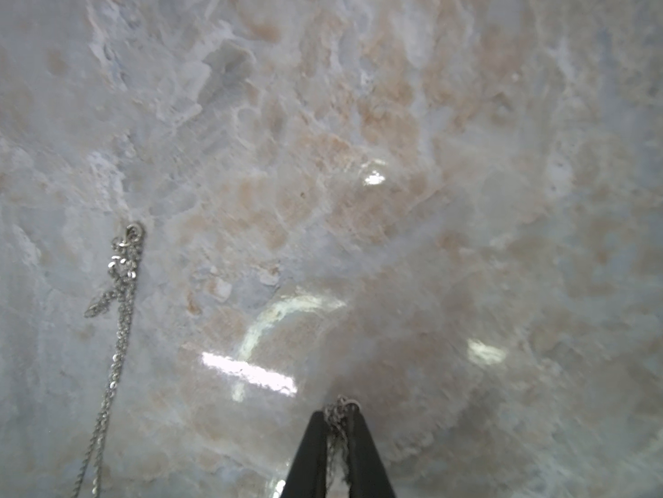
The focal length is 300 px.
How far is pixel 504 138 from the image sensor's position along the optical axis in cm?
8.3

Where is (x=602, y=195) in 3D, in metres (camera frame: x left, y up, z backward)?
(-0.073, 0.013, -0.080)

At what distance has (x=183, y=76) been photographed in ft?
0.316

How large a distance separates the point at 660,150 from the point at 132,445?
0.611 ft

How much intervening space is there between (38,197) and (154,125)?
0.166 ft

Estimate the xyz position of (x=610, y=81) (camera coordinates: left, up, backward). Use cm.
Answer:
(-7.3, 4.0, -7.7)

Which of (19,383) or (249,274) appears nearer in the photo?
(249,274)

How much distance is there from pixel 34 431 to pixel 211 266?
0.099m

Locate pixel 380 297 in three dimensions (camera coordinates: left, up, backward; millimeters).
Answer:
(-15, -14, -92)

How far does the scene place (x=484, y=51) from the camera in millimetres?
81

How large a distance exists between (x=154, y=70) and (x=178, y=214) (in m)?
0.042

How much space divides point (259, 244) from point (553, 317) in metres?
0.090

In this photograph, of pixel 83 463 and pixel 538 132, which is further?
pixel 83 463

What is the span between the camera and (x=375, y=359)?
0.309 feet

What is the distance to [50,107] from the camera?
105mm

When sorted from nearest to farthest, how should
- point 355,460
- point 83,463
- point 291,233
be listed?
point 355,460
point 291,233
point 83,463

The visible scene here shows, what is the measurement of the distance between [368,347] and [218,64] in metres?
0.093

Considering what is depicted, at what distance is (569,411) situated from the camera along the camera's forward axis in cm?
8.6

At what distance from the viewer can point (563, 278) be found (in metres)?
0.083

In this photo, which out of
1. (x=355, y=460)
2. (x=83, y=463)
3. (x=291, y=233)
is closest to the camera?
(x=355, y=460)

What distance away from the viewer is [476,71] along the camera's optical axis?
8.2 cm

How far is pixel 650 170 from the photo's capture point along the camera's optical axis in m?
0.077
